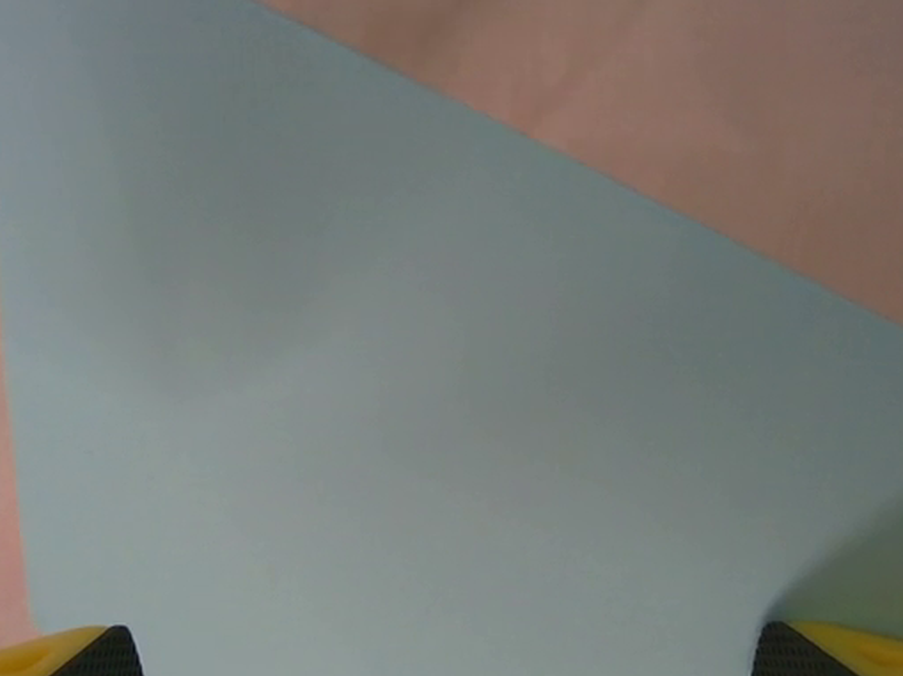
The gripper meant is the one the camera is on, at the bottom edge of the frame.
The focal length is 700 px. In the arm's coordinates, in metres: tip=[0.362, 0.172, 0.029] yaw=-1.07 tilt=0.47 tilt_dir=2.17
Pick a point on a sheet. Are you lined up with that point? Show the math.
Sheet: pixel (465, 446)
Going straight down, the gripper lands at: (504, 566)
Gap right in the picture ≈ -0.007 m
Gap up in the picture ≈ 0.021 m
Picture right, in the arm's axes = (cos(yaw), sin(yaw)) = (cos(-1.07), sin(-1.07)) = (0.480, -0.877)
Picture up, in the arm's axes = (-sin(yaw), cos(yaw)) = (0.877, 0.480)
Move = gap right * picture right + gap up * picture up = -0.007 * (0.480, -0.877) + 0.021 * (0.877, 0.480) = (0.015, 0.016) m
New position = tip + move = (0.362, 0.172) + (0.015, 0.016) = (0.377, 0.188) m
Distance to move = sqrt(0.015^2 + 0.016^2) = 0.022 m
Lined up (within 0.02 m)? 0.022 >= 0.02, so no
